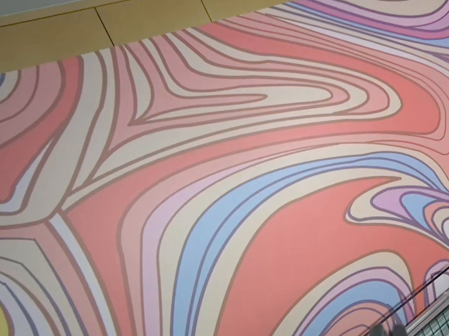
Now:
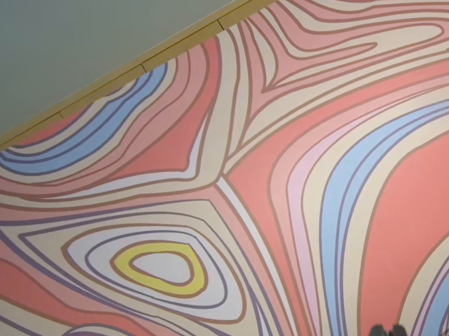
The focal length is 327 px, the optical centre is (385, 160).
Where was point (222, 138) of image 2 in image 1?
[66, 170]
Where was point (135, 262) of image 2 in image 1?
out of view
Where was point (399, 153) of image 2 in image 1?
[275, 204]
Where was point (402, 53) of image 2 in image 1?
[291, 110]
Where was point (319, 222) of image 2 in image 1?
[176, 270]
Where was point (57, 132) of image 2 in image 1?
out of view
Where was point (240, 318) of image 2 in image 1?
out of view
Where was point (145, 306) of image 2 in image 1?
out of view
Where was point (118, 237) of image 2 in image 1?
out of view
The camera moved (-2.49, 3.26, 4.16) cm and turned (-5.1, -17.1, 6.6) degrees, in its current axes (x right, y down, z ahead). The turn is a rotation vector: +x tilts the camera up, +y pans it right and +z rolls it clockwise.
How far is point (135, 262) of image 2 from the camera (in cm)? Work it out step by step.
Match in image 1: out of view, so can't triangulate
Depth ≈ 37.7 cm
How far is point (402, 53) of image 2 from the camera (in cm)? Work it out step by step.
Match in image 1: (291, 110)
Lens distortion: small, but non-square pixels can throw off triangulation
Depth ≈ 44.6 cm
